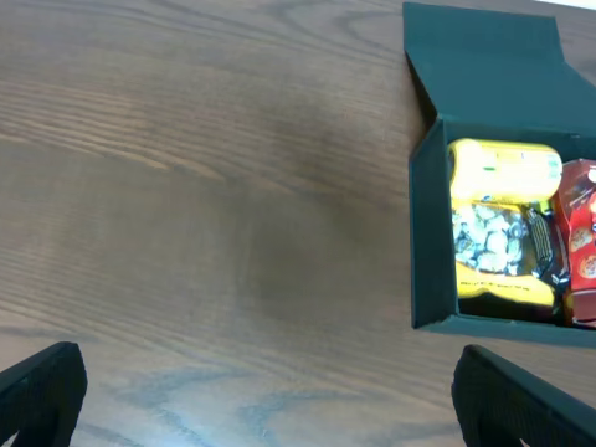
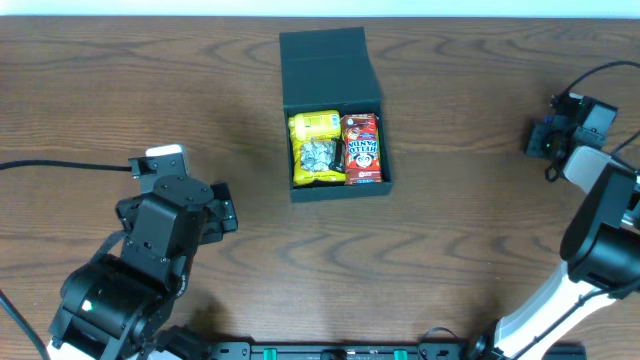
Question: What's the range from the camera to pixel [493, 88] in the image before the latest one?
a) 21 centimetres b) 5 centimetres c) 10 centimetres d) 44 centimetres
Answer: d

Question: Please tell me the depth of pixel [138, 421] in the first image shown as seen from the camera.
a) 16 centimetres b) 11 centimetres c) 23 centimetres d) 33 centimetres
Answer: d

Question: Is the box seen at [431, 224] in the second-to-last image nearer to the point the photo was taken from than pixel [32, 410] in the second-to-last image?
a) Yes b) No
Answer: b

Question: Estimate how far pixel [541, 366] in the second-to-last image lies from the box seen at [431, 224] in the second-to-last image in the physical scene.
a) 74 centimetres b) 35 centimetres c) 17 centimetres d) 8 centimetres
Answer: c

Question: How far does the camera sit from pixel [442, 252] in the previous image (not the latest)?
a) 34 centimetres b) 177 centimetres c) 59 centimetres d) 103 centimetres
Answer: a

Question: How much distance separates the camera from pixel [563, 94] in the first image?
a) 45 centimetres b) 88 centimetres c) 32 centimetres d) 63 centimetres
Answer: a

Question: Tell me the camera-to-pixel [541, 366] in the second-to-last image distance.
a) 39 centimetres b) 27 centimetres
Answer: a

